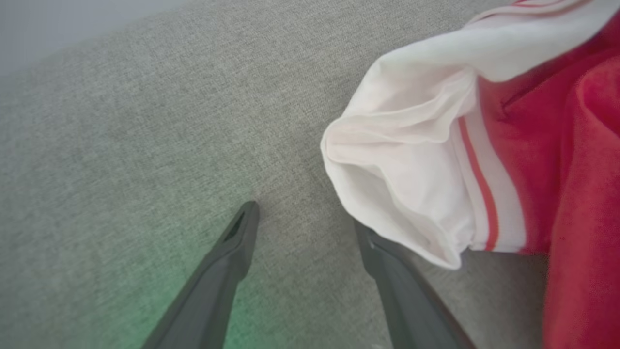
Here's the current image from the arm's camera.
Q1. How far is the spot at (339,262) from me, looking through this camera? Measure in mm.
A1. 104mm.

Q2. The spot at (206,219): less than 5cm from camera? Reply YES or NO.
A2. NO.

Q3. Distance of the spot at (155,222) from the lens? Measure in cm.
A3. 10.0cm.

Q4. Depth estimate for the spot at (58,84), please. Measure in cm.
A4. 11.9cm.

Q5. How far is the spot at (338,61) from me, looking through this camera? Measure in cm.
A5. 13.8cm.

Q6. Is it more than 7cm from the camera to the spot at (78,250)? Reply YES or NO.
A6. YES.

